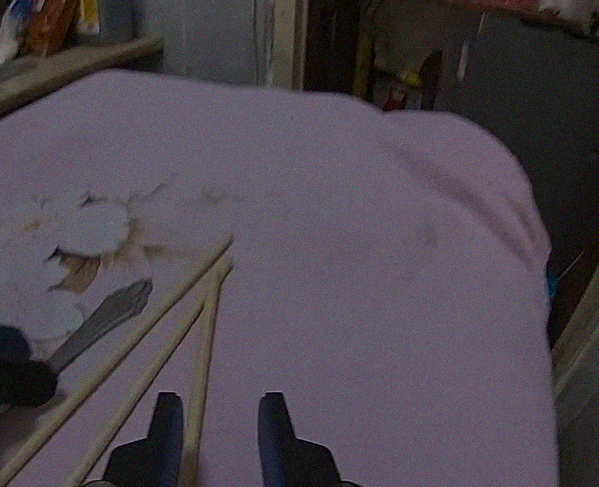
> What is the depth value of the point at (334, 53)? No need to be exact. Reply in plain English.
Depth: 132 centimetres.
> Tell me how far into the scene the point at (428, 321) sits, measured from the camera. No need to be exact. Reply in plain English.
The point at (428, 321) sits about 20 centimetres away.
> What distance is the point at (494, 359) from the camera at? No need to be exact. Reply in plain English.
The point at (494, 359) sits about 19 centimetres away.
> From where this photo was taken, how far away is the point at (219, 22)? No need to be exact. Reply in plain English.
Depth: 73 centimetres.
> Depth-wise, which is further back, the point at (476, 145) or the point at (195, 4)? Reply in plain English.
It would be the point at (195, 4).
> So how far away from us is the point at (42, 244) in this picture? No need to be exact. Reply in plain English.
Close to 22 centimetres.
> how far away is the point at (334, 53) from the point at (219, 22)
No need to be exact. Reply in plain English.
About 66 centimetres apart.
